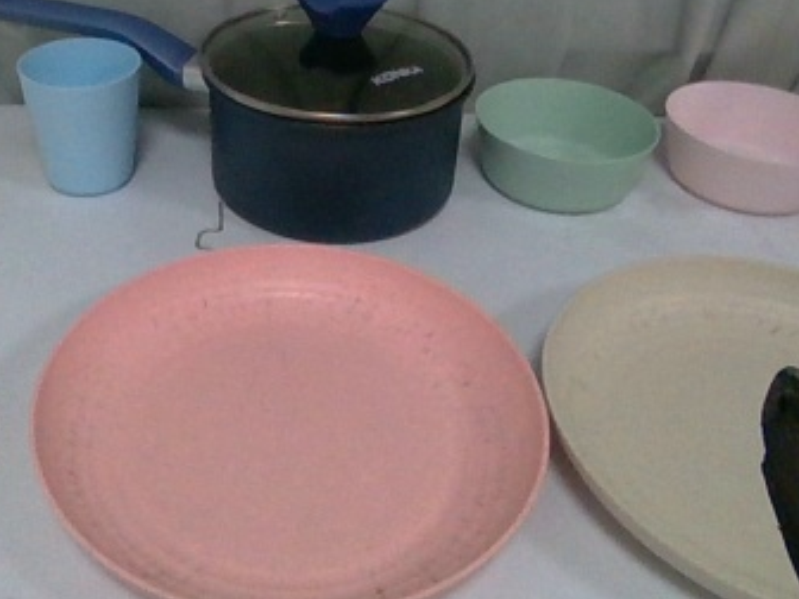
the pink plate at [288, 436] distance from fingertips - 36 cm.
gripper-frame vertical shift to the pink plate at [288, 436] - 26 cm down.
